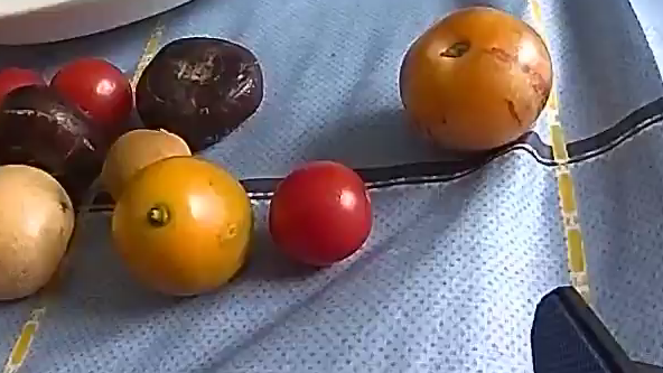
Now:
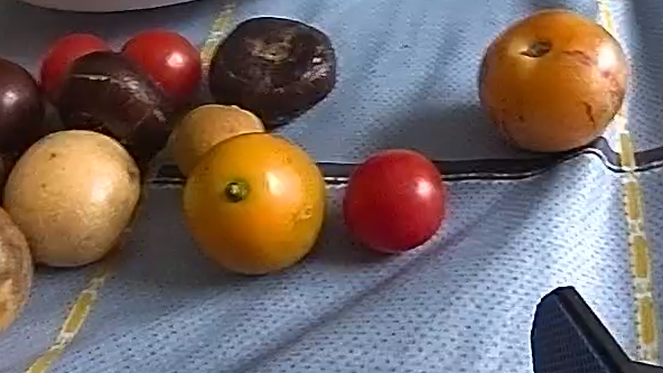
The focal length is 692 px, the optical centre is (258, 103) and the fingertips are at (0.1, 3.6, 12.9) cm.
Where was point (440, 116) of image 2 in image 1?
[367, 123]
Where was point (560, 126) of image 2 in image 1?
[483, 125]
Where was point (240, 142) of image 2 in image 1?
[163, 166]
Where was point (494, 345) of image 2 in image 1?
[424, 352]
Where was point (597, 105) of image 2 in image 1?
[519, 101]
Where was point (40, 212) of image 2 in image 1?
out of view
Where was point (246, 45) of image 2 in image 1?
[171, 67]
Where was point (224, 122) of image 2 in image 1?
[150, 147]
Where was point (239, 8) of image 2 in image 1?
[168, 30]
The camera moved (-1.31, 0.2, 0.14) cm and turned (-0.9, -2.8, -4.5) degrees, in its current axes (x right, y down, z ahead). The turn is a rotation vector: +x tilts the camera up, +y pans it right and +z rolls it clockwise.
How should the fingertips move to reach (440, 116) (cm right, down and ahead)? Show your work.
Same point in image 1: (367, 123)
Lens distortion: too large to triangulate
Estimated depth ~ 21.8 cm
Right of the camera ~ 5.9 cm
Down from the camera ~ 0.4 cm
From the fingertips = (right, down, depth) - fingertips = (5.9, 0.4, 21.8) - (0.1, 3.6, 12.9) = (5.8, -3.2, 8.9) cm
Would the fingertips close on that exact spot? no
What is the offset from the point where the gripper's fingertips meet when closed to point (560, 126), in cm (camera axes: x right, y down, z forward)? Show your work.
Same point in image 1: (483, 125)
Lens distortion: too large to triangulate
Estimated depth ~ 17.4 cm
Right of the camera ~ 8.1 cm
Down from the camera ~ 0.6 cm
From the fingertips = (right, down, depth) - fingertips = (8.1, 0.6, 17.4) - (0.1, 3.6, 12.9) = (8.0, -3.0, 4.5) cm
Would the fingertips close on that exact spot? no
